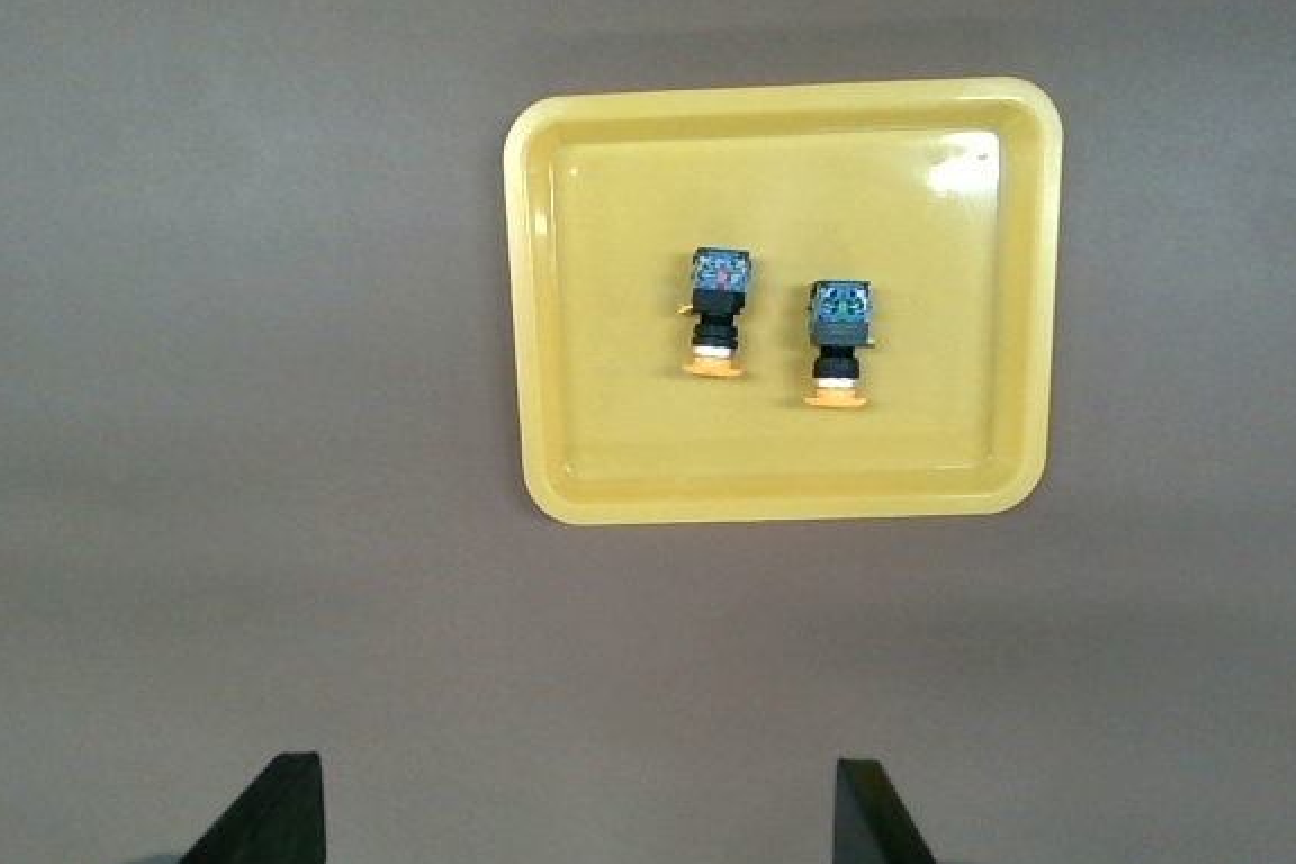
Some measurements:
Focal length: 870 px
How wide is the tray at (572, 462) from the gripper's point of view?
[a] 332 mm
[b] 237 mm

[a]

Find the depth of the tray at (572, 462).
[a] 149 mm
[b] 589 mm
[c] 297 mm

[b]

